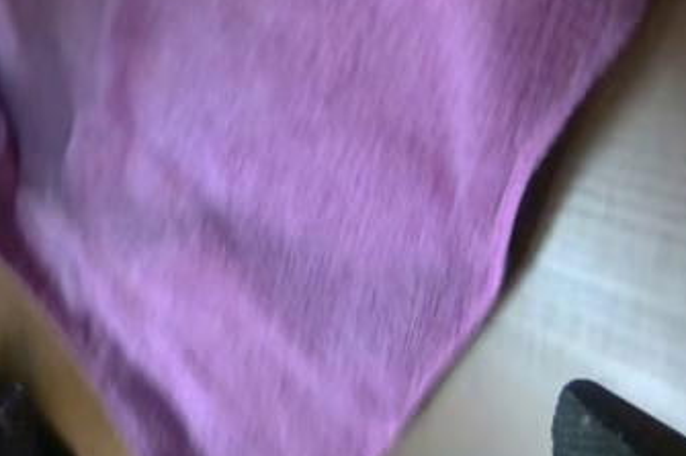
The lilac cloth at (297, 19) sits 115 millimetres from the gripper's fingertips.
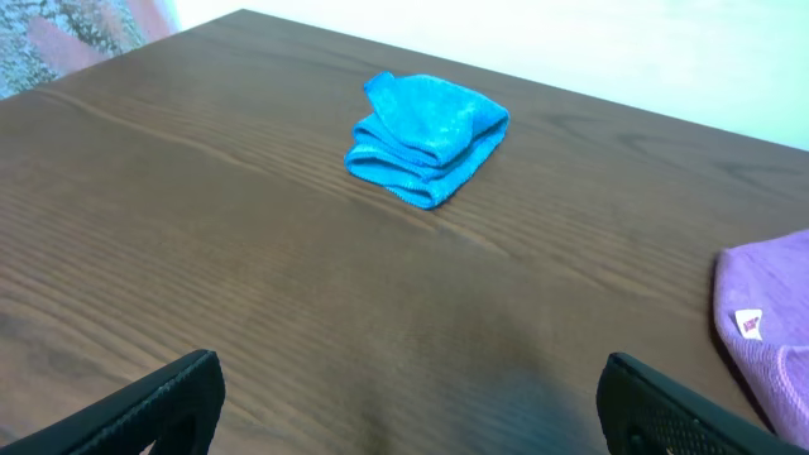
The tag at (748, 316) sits 313 millimetres from the gripper's fingertips.
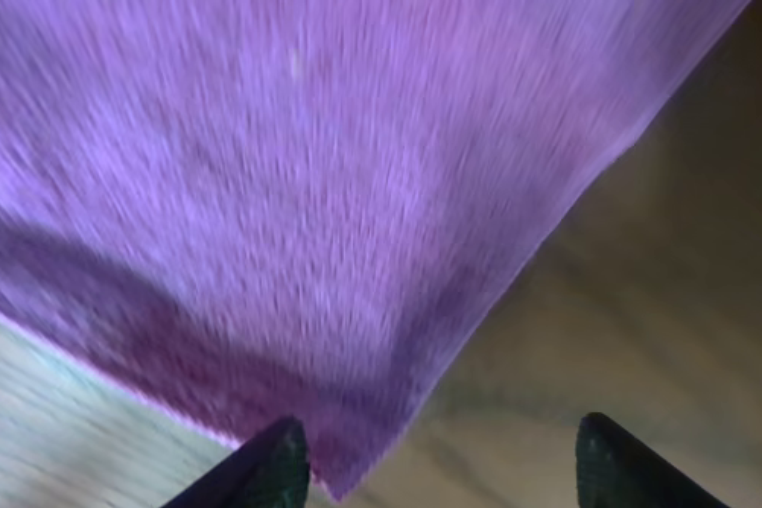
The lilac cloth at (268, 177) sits 76 millimetres from the gripper's fingertips.
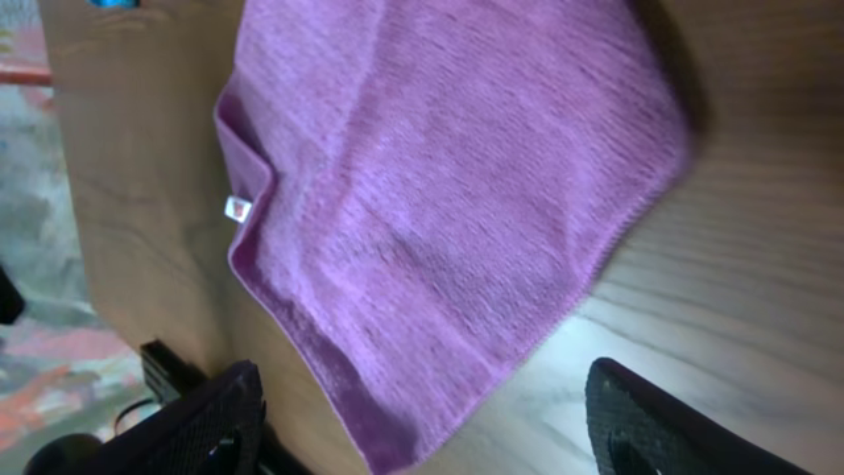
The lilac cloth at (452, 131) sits 144 millimetres from the gripper's fingertips.
